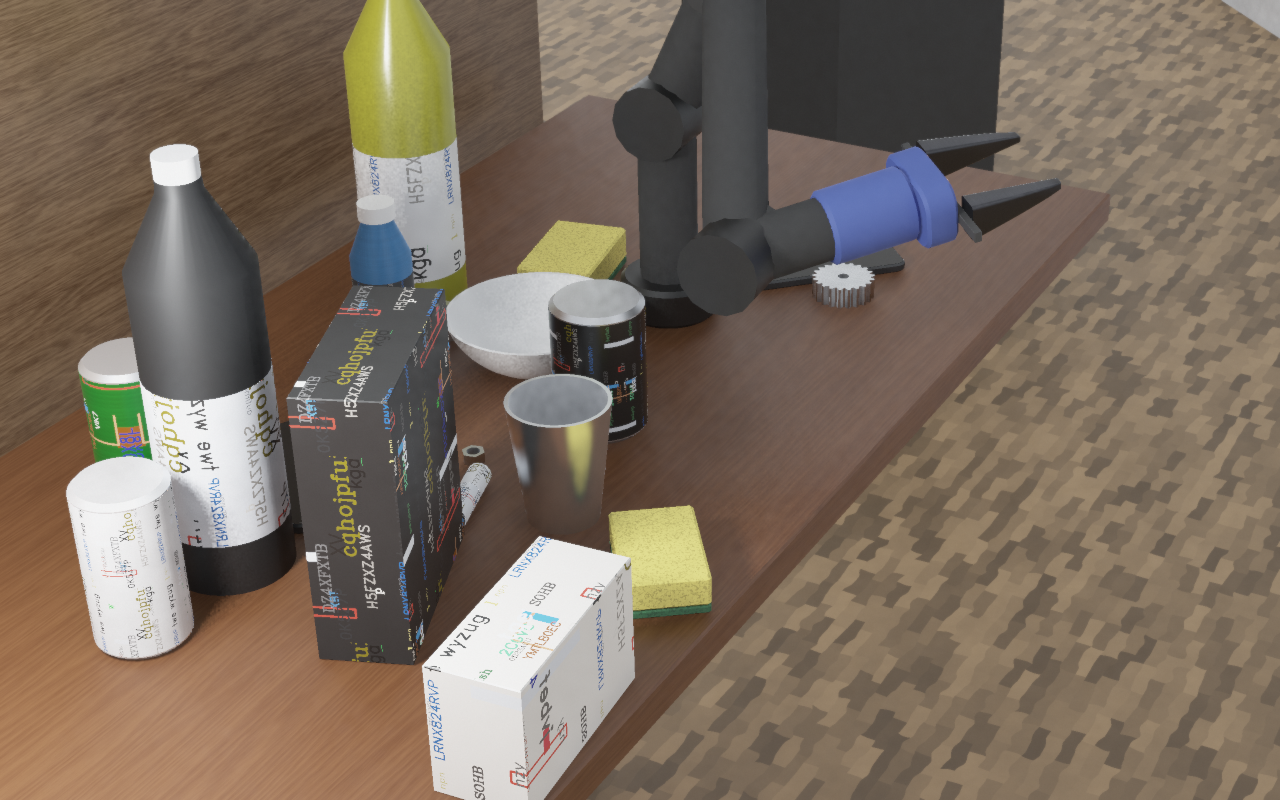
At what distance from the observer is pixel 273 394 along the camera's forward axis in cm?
136.9

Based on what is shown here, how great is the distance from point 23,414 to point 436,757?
651 millimetres

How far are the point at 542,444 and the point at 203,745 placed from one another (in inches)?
12.34

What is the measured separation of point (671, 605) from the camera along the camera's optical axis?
136.1 centimetres

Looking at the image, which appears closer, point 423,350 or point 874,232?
point 423,350

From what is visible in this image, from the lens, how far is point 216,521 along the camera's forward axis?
1370 mm

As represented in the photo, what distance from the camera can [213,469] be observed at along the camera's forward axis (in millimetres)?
1350

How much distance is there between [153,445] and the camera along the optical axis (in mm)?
1364

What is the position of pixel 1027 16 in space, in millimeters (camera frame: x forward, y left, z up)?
(5265, -1009, 998)

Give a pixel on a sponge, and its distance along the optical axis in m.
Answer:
(663, 560), 1.373 m

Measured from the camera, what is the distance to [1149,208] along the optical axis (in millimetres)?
4198

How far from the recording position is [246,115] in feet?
6.033

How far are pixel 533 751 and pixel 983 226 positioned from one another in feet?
1.855

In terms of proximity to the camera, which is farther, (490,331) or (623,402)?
(490,331)

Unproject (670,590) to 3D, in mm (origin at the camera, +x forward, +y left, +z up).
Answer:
(1355, -20, -128)

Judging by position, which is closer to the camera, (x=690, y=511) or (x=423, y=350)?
(x=423, y=350)

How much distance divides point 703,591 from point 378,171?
525mm

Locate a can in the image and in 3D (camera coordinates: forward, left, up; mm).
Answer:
(131,557), at (1295, 326, -101)

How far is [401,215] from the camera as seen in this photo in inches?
66.92
